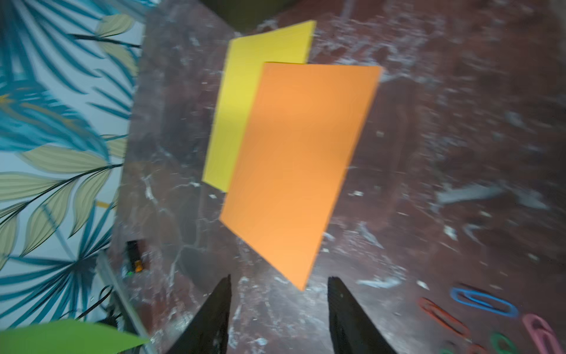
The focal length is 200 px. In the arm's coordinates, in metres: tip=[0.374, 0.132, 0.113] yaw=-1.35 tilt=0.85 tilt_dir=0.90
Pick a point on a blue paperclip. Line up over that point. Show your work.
Blue paperclip: at (470, 295)
Spot straight below the gripper: (346, 252)
Error right in the picture ≈ 0.079 m
Error up in the picture ≈ -0.016 m
Picture right, in the arm's axes = (cos(yaw), sin(yaw)) = (cos(-1.35), sin(-1.35)) = (0.219, -0.976)
Picture up, in the arm's axes = (-sin(yaw), cos(yaw)) = (0.976, 0.219)
Move = error right × picture right + error up × picture up = 0.079 × (0.219, -0.976) + (-0.016) × (0.976, 0.219) = (0.002, -0.081) m
New position = tip + move = (0.374, 0.132) + (0.002, -0.081) = (0.376, 0.051) m
Length of the move = √(0.002² + (-0.081)²) = 0.081 m
Lined up before the move (within 0.02 m)? 0.081 ≥ 0.02, so no
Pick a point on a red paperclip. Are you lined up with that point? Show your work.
Red paperclip: at (433, 310)
Spot straight below the gripper: (346, 252)
Error right in the picture ≈ 0.059 m
Error up in the picture ≈ -0.030 m
Picture right, in the arm's axes = (cos(yaw), sin(yaw)) = (cos(-1.35), sin(-1.35)) = (0.219, -0.976)
Picture up, in the arm's axes = (-sin(yaw), cos(yaw)) = (0.976, 0.219)
Move = error right × picture right + error up × picture up = 0.059 × (0.219, -0.976) + (-0.030) × (0.976, 0.219) = (-0.016, -0.064) m
New position = tip + move = (0.374, 0.132) + (-0.016, -0.064) = (0.358, 0.068) m
Length of the move = √((-0.016)² + (-0.064)²) = 0.066 m
Lined up (within 0.02 m)? 0.066 ≥ 0.02, so no
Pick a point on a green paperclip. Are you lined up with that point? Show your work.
Green paperclip: at (496, 337)
Spot straight below the gripper: (346, 252)
Error right in the picture ≈ 0.089 m
Error up in the picture ≈ -0.036 m
Picture right, in the arm's axes = (cos(yaw), sin(yaw)) = (cos(-1.35), sin(-1.35)) = (0.219, -0.976)
Picture up, in the arm's axes = (-sin(yaw), cos(yaw)) = (0.976, 0.219)
Move = error right × picture right + error up × picture up = 0.089 × (0.219, -0.976) + (-0.036) × (0.976, 0.219) = (-0.016, -0.095) m
New position = tip + move = (0.374, 0.132) + (-0.016, -0.095) = (0.358, 0.037) m
Length of the move = √((-0.016)² + (-0.095)²) = 0.096 m
Lined up (within 0.02 m)? 0.096 ≥ 0.02, so no
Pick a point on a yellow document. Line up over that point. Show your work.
Yellow document: at (281, 46)
Spot straight below the gripper: (346, 252)
Error right in the picture ≈ -0.066 m
Error up in the picture ≈ 0.221 m
Picture right, in the arm's axes = (cos(yaw), sin(yaw)) = (cos(-1.35), sin(-1.35)) = (0.219, -0.976)
Picture up, in the arm's axes = (-sin(yaw), cos(yaw)) = (0.976, 0.219)
Move = error right × picture right + error up × picture up = -0.066 × (0.219, -0.976) + 0.221 × (0.976, 0.219) = (0.201, 0.113) m
New position = tip + move = (0.374, 0.132) + (0.201, 0.113) = (0.575, 0.245) m
Length of the move = √(0.201² + 0.113²) = 0.231 m
Lined up before the move (within 0.02 m)? 0.231 ≥ 0.02, so no
